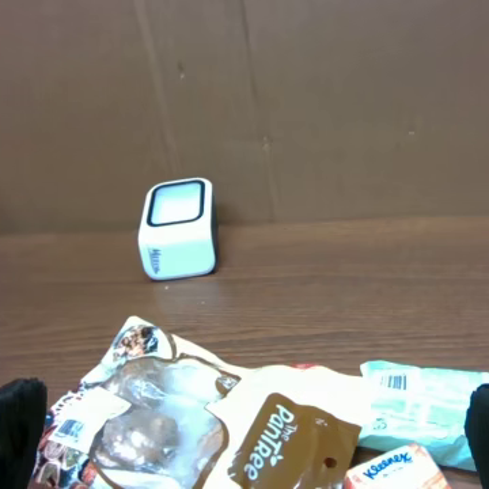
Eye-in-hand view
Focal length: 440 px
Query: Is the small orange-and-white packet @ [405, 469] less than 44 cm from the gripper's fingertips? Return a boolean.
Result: true
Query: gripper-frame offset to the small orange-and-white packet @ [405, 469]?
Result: right: 8.2 cm, down: 14.6 cm, forward: 9.9 cm
